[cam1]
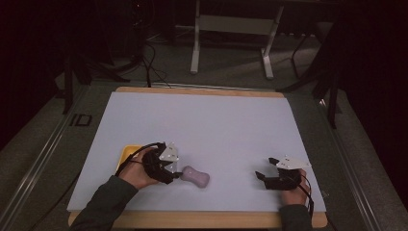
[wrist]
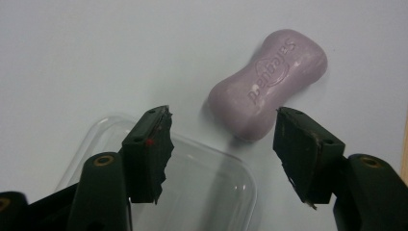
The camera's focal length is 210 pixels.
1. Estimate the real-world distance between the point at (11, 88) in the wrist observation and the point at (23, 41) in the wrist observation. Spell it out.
Six centimetres.
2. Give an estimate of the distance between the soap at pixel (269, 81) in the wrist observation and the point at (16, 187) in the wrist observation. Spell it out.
Twenty-two centimetres.
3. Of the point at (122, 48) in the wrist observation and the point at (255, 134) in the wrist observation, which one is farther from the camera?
The point at (122, 48) in the wrist observation.
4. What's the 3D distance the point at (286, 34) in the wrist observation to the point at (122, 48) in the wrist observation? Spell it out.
Fifteen centimetres.
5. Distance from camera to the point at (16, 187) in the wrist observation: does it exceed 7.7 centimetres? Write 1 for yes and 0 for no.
1
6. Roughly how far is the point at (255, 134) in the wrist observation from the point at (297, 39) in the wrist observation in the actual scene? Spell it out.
Seven centimetres.
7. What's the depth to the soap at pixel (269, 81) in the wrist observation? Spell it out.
Fourteen centimetres.
